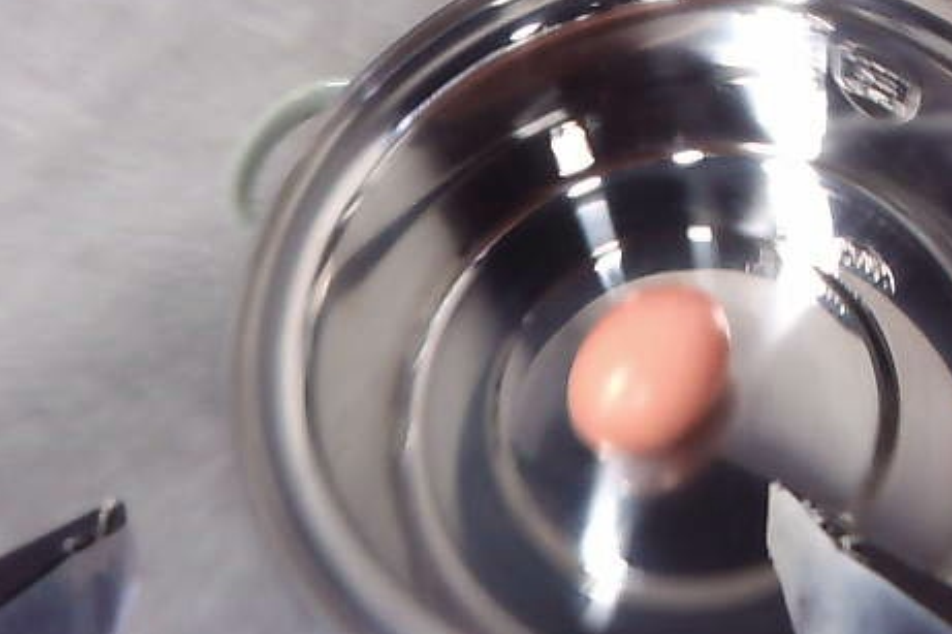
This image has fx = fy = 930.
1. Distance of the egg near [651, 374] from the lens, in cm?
That's 27.4 centimeters.
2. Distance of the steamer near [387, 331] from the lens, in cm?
That's 30.2 centimeters.
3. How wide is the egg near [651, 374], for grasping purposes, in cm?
Something like 4.8 centimeters.
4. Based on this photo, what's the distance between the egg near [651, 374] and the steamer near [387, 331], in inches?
It's about 3.4 inches.
